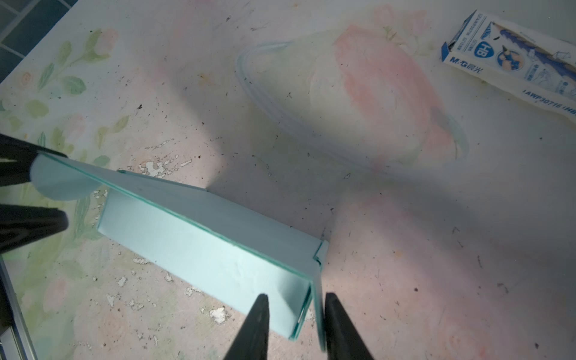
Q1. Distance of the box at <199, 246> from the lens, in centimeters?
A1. Maybe 12.1 centimeters.

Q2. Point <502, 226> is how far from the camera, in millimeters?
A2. Close to 184 millimeters.

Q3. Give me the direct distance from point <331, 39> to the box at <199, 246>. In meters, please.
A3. Just about 0.254 meters.

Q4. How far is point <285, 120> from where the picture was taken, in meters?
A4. Somewhere near 0.237 meters.

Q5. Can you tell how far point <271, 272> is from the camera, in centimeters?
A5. About 11.0 centimeters from the camera.

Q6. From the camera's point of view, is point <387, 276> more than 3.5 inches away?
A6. yes

